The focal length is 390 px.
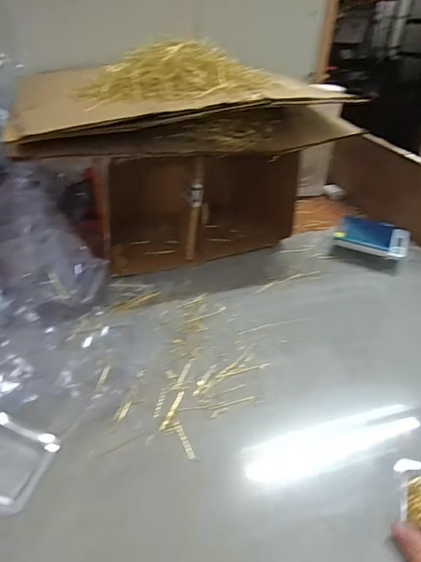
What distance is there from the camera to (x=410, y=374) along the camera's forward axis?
20.53 inches

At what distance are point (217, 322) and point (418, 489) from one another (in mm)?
312

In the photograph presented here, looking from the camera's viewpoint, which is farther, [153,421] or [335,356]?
[335,356]

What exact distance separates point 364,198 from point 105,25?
708mm

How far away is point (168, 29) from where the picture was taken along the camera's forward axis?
0.852 m

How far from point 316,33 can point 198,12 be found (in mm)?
371

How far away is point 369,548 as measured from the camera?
0.344m

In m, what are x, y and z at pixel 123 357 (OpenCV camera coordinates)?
(-0.113, 0.100, 0.515)

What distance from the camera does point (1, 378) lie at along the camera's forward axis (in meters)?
0.464

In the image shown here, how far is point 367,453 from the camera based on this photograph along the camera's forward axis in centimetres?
41.5

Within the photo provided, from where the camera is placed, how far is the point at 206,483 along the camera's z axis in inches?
15.34

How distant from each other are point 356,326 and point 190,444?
1.029 ft

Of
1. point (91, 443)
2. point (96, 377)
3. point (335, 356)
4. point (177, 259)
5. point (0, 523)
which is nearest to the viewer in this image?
point (0, 523)

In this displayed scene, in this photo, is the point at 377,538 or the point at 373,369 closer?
the point at 377,538

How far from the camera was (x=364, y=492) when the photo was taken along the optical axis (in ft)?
1.253

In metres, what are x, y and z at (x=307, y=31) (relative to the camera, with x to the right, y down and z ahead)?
(0.253, -0.650, 1.030)

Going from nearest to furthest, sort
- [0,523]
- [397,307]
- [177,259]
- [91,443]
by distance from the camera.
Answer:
1. [0,523]
2. [91,443]
3. [397,307]
4. [177,259]

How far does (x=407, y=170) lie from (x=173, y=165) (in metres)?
0.488

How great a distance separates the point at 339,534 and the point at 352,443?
96 millimetres

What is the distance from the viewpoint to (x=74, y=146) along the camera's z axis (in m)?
0.544

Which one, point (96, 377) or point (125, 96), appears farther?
point (125, 96)

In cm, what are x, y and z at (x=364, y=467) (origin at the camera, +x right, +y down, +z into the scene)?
(15.7, 19.0, 40.3)

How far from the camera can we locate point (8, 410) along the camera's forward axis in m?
0.446
